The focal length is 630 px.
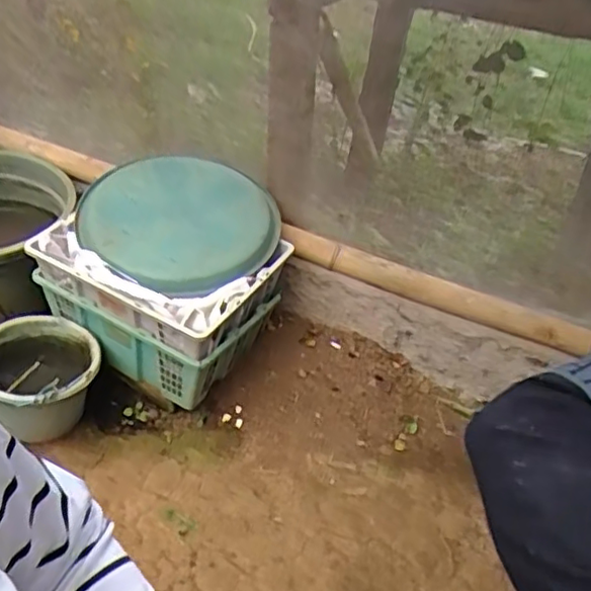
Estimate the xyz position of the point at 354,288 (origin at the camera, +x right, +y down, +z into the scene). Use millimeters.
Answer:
(163, -18, 1726)

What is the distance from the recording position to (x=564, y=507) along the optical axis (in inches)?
15.48

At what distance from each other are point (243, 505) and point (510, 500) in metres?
1.173

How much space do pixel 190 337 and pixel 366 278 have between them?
525mm

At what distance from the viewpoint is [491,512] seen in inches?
16.67

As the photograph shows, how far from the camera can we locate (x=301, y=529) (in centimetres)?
145.1

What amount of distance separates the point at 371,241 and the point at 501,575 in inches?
51.24

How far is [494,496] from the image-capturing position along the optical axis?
0.425 m

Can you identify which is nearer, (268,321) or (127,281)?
(127,281)

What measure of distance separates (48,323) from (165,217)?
0.423m

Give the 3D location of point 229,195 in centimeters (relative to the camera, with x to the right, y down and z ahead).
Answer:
(-17.8, -26.8, 169.1)

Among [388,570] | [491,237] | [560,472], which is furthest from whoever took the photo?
[491,237]

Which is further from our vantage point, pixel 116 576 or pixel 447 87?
pixel 447 87

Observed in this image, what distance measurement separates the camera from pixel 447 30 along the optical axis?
1544 millimetres

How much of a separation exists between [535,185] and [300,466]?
5.519ft

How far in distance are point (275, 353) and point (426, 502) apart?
58.2cm

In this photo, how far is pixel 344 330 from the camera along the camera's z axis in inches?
70.75

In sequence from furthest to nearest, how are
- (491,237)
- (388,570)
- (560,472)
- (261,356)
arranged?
(491,237), (261,356), (388,570), (560,472)

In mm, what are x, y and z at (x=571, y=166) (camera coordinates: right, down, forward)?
(1018, -476, 2321)

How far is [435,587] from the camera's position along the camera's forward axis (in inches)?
53.81

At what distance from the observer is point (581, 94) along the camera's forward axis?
230.7cm

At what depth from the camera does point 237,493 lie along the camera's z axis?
4.990ft

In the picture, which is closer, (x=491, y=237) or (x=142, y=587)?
(x=142, y=587)
